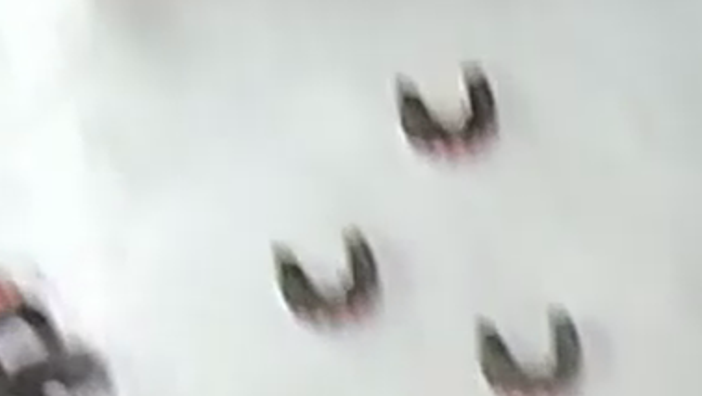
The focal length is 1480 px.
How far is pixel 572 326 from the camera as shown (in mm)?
244

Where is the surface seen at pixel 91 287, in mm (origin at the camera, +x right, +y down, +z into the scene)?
(-44, 15, 249)

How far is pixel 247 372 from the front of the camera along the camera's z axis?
0.246 m

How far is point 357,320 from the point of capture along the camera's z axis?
246 mm

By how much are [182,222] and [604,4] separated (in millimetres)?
80

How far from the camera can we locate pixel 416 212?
0.249m

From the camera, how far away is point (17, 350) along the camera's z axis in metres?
0.246

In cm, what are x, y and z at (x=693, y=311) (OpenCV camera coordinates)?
(5.6, 1.8, 24.5)

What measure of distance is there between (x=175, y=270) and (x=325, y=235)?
0.086 feet

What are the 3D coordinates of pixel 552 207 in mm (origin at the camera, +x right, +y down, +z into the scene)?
(33, 2, 248)

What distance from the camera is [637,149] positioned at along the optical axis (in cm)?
24.9

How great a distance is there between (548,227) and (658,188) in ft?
0.063

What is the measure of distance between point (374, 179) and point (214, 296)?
3.3 cm

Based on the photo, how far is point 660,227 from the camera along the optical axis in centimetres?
24.7

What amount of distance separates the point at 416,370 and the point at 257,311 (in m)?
0.028

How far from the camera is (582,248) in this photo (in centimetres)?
24.7

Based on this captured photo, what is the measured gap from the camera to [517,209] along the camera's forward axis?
0.248m
